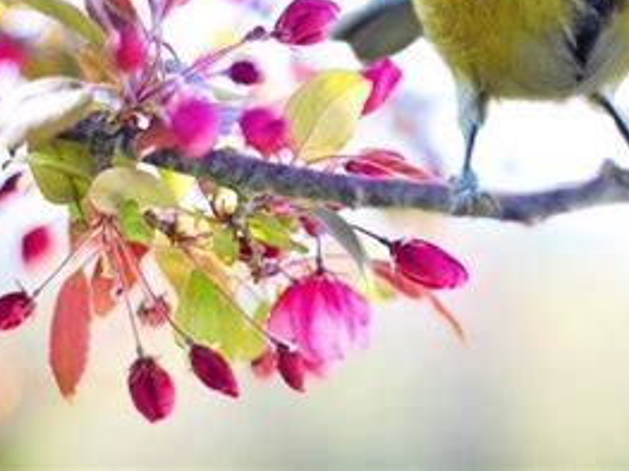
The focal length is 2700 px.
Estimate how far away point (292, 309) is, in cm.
33.4
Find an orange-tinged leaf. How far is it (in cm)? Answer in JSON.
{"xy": [70, 333], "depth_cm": 34.1}
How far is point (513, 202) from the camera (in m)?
0.339
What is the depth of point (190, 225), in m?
0.342
